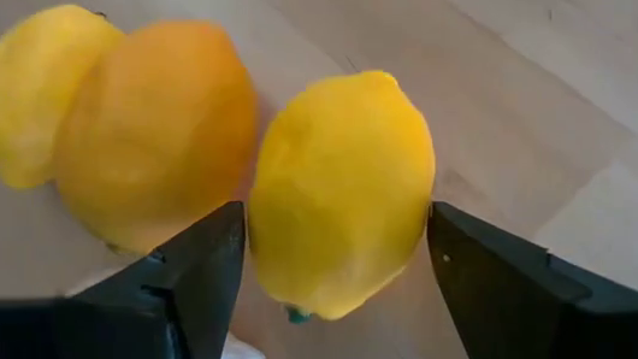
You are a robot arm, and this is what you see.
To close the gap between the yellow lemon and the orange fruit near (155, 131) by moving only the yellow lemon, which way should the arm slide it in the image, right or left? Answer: left
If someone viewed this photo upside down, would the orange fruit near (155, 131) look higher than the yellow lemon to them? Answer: no
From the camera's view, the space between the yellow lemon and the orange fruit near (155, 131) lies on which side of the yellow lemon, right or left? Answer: left
